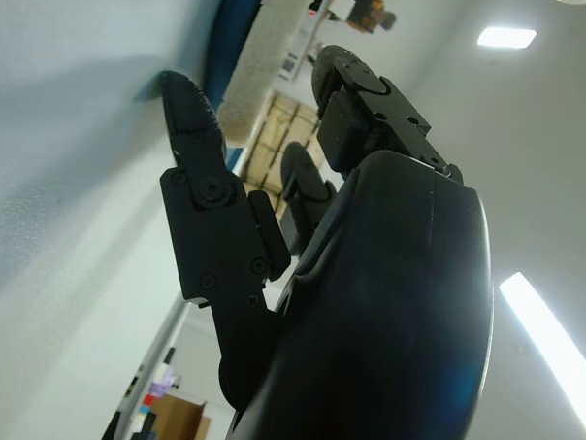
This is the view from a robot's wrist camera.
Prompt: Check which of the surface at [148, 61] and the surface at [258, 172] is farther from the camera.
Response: The surface at [258, 172].

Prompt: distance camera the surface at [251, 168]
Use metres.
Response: 3.69 metres.

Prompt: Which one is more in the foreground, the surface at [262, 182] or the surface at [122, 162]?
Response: The surface at [122, 162].

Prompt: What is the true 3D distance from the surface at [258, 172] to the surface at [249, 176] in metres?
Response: 0.13 metres.

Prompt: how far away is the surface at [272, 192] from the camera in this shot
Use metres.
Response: 3.83 metres.

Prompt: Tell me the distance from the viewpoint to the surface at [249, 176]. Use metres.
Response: 3.74 metres.

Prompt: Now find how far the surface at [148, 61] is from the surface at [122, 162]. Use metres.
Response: 0.04 metres.

